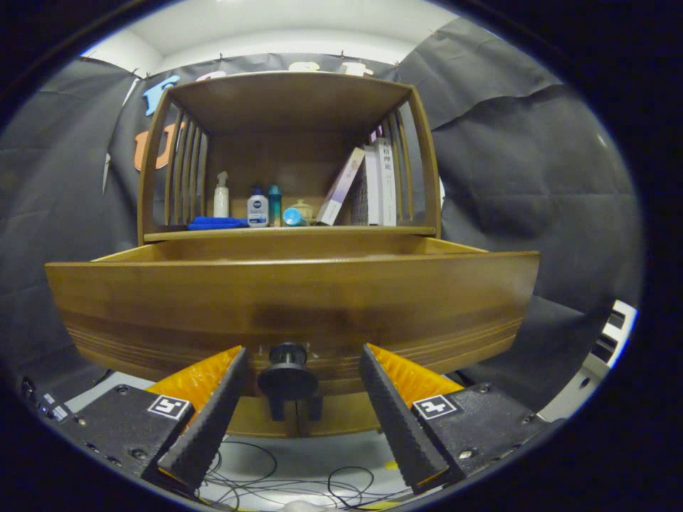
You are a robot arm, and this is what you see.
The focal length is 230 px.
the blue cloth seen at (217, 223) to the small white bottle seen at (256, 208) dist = 138 mm
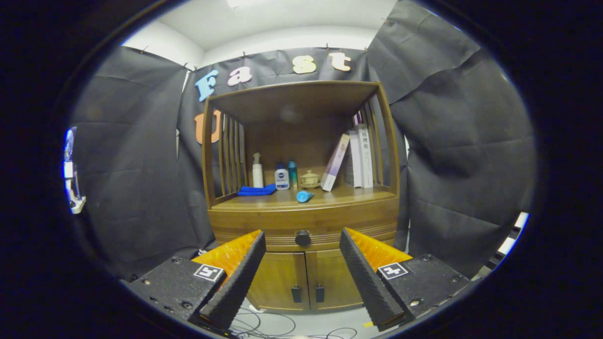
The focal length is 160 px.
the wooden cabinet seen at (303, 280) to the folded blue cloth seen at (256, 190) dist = 413 mm
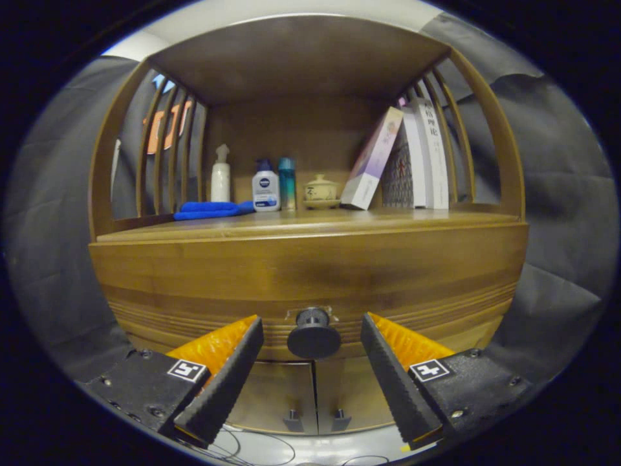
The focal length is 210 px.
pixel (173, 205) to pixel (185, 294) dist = 295 mm
